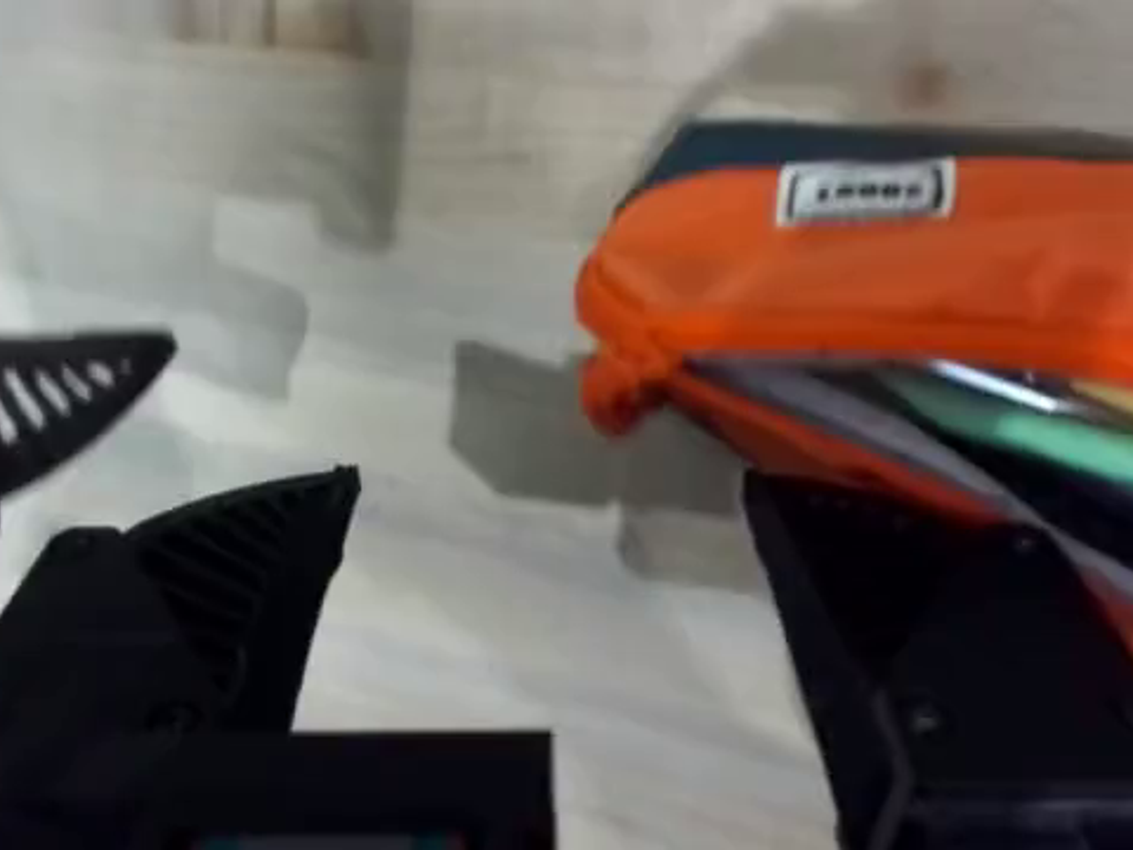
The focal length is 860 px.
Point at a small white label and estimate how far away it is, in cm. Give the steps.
Location: (827, 190)
Endpoints: (779, 194), (955, 187)
Size in the image = sqrt((955 - 779)^2 + (194 - 187)^2) = 176 px
Physical size ≈ 3.7 cm
Depth = focal length * physical size / size in the image = 860 * 3.7 / 176 = 18.1 cm
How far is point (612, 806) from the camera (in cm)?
31.5
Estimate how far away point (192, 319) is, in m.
0.32
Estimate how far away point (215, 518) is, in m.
0.16
